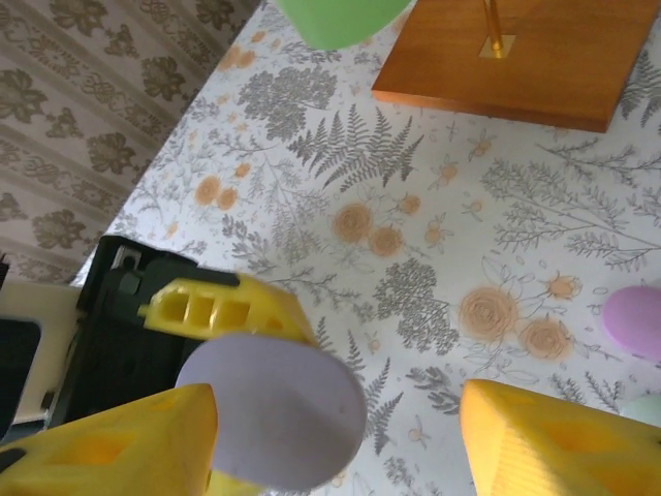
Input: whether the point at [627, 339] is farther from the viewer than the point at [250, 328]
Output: Yes
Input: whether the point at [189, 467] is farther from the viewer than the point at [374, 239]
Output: No
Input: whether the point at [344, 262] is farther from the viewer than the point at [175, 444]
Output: Yes
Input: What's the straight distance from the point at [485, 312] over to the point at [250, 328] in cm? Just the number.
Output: 21.6
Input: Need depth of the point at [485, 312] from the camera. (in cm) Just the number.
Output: 30.1
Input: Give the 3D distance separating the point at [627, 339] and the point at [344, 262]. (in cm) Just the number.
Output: 21.8
